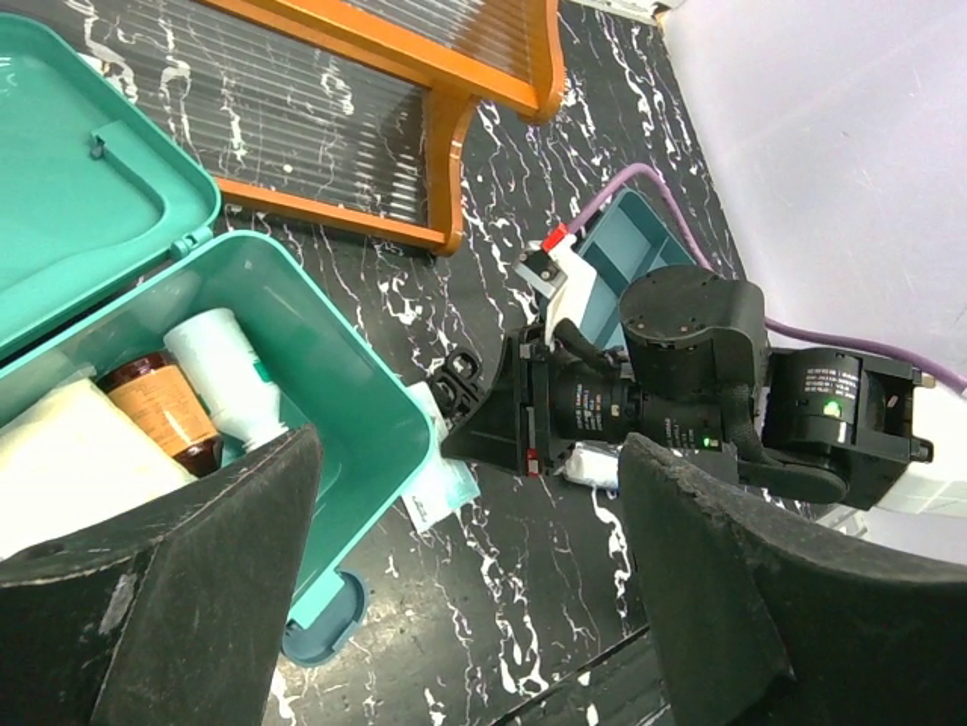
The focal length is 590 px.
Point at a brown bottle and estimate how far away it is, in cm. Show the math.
Position in the image: (148, 389)
Opposite edges: (125, 363), (219, 457)
Size in pixels = √((219 − 125)² + (457 − 363)²) = 133 px
Actual size ≈ 7.3 cm
Depth = focal length × actual size ÷ size in pixels = 590 × 7.3 ÷ 133 = 32.4 cm
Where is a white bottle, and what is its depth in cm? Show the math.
Position in the image: (209, 347)
Opposite edges: (201, 396), (259, 361)
Size in pixels = √((259 − 201)² + (396 − 361)²) = 68 px
Actual size ≈ 3.9 cm
Depth = focal length × actual size ÷ size in pixels = 590 × 3.9 ÷ 68 = 33.8 cm
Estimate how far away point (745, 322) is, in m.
0.301
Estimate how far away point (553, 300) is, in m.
0.385
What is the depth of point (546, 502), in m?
0.510
